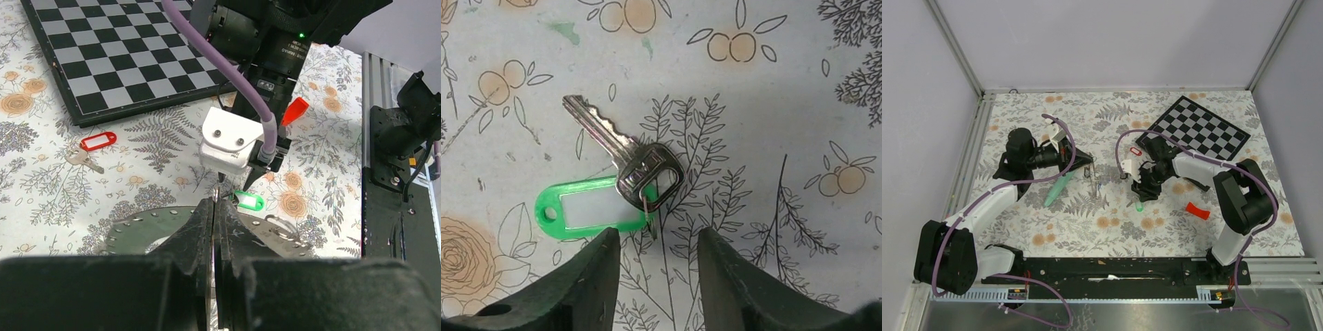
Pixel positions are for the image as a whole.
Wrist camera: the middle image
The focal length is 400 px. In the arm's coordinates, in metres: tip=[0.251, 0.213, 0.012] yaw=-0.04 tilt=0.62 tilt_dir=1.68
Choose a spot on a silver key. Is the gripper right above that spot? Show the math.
Silver key: pixel (626, 146)
Where the gripper would land: (660, 228)
Gap right in the picture ≈ -0.012 m
Gap up in the picture ≈ 0.033 m
Picture right, in the arm's axes = (cos(yaw), sin(yaw)) = (cos(-0.04), sin(-0.04)) = (0.999, -0.040)
Picture up, in the arm's axes = (-sin(yaw), cos(yaw)) = (0.040, 0.999)
Move = gap right × picture right + gap up × picture up = -0.012 × (0.999, -0.040) + 0.033 × (0.040, 0.999) = (-0.011, 0.033) m
Target = tip + move = (0.251, 0.213) + (-0.011, 0.033) = (0.240, 0.246) m
Length of the move = √((-0.011)² + 0.033²) = 0.035 m
Lined up (within 0.02 m)? 0.035 ≥ 0.02, so no
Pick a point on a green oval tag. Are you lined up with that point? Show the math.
Green oval tag: pixel (587, 207)
Where the gripper would land: (660, 228)
Gap right in the picture ≈ -0.028 m
Gap up in the picture ≈ 0.008 m
Picture right, in the arm's axes = (cos(yaw), sin(yaw)) = (cos(-0.04), sin(-0.04)) = (0.999, -0.040)
Picture up, in the arm's axes = (-sin(yaw), cos(yaw)) = (0.040, 0.999)
Move = gap right × picture right + gap up × picture up = -0.028 × (0.999, -0.040) + 0.008 × (0.040, 0.999) = (-0.028, 0.009) m
Target = tip + move = (0.251, 0.213) + (-0.028, 0.009) = (0.223, 0.222) m
Length of the move = √((-0.028)² + 0.009²) = 0.029 m
Lined up (within 0.02 m)? 0.029 ≥ 0.02, so no
